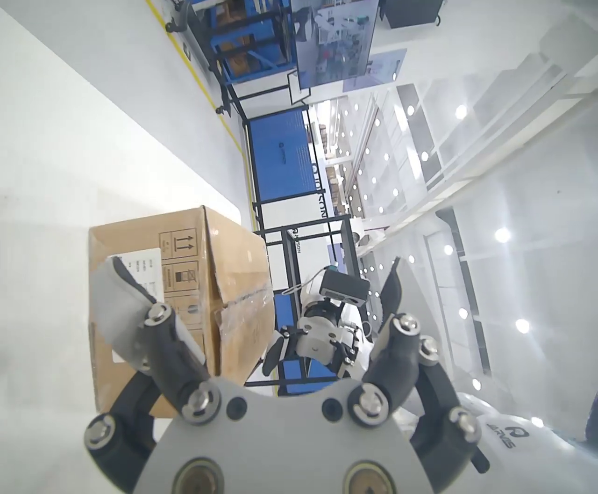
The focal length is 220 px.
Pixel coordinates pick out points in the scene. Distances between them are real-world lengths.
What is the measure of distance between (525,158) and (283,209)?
13.839 feet

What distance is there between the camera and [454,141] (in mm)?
4354

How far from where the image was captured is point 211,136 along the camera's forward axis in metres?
2.244

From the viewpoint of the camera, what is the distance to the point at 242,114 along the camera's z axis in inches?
135.78

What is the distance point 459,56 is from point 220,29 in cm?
329.5

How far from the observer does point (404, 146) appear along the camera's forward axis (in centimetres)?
529.2

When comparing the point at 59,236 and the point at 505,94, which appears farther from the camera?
the point at 505,94

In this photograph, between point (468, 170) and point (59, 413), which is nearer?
point (59, 413)

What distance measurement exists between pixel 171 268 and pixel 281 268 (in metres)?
3.097

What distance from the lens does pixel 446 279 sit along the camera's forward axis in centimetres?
537.0

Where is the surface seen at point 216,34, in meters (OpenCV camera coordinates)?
(-0.707, -2.197, 2.133)

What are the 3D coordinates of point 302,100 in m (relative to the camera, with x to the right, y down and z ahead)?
(0.253, -2.206, 3.224)

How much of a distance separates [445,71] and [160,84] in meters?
4.059

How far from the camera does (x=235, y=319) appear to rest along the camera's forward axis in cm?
29.3

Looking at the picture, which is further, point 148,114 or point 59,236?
point 148,114

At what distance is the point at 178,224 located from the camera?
0.857 ft

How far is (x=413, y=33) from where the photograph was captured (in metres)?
2.624

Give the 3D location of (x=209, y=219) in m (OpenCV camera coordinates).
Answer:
(-0.091, -0.038, 0.266)

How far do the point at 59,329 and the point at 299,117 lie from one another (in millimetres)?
3927

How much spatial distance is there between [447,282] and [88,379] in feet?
21.701

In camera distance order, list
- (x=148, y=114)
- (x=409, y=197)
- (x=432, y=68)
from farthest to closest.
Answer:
(x=409, y=197) → (x=432, y=68) → (x=148, y=114)

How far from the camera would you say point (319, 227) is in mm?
3338

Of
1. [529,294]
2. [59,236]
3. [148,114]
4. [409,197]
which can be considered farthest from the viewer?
[409,197]
